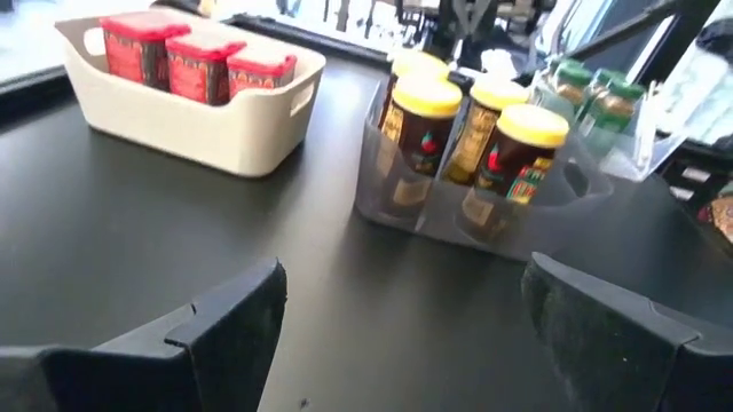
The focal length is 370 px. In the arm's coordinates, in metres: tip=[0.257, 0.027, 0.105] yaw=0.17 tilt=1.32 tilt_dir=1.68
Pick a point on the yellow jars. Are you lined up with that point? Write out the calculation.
Yellow jars: at (470, 126)
Where the gripper would land, going straight down: below the image
Error right in the image: about 0.093 m
Error up in the image: about 0.251 m
Image right, in the arm's axes = (cos(yaw), sin(yaw)) = (cos(0.17), sin(0.17)) = (0.986, 0.169)
Image up, in the arm's axes = (-sin(yaw), cos(yaw)) = (-0.169, 0.986)
Move = error right * image right + error up * image up = 0.093 * (0.986, 0.169) + 0.251 * (-0.169, 0.986) = (0.049, 0.263) m
Target = tip + move = (0.257, 0.027) + (0.049, 0.263) = (0.306, 0.290) m
Distance to move = sqrt(0.049^2 + 0.263^2) = 0.268 m
Lined up (within 0.02 m)? 0.268 >= 0.02, so no
